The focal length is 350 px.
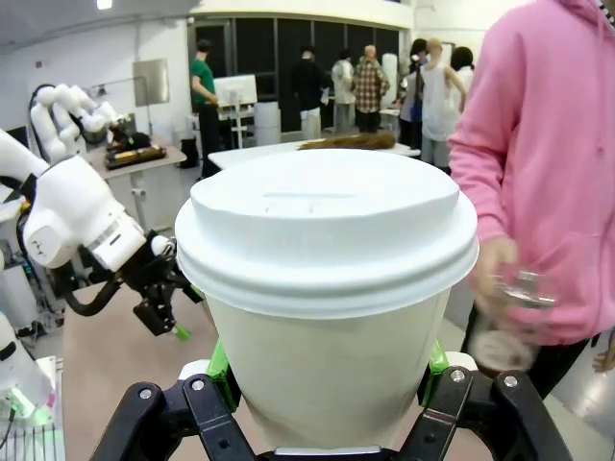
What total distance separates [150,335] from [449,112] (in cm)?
301.8

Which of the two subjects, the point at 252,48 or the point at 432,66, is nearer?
the point at 432,66

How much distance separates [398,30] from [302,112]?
4.445 m

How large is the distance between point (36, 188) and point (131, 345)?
1.239 ft

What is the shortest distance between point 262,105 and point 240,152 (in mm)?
3061

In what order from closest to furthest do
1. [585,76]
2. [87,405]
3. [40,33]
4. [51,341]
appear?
[585,76] → [87,405] → [51,341] → [40,33]

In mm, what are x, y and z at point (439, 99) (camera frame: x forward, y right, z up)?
(2807, 1178, 1229)

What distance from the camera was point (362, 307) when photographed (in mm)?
66

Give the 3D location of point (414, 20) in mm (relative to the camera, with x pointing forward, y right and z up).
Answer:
(6405, 2352, 4748)

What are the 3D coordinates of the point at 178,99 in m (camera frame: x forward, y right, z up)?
(5.768, -2.347, 2.516)

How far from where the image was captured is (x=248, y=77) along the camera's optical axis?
477.2 centimetres

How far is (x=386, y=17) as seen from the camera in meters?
6.515

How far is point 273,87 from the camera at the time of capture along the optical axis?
21.516 feet

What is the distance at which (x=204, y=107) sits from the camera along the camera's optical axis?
13.399 ft

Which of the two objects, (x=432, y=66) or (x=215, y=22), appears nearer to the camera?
(x=432, y=66)

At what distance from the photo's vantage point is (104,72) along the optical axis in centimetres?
482.5

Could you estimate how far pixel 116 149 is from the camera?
214.5 centimetres

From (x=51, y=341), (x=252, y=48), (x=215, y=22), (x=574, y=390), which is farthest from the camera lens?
(x=252, y=48)

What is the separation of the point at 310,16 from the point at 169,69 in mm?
2946

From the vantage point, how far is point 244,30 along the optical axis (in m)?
5.812

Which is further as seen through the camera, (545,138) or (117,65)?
(117,65)

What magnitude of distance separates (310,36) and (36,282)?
6581mm

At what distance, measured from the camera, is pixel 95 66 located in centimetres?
468.7
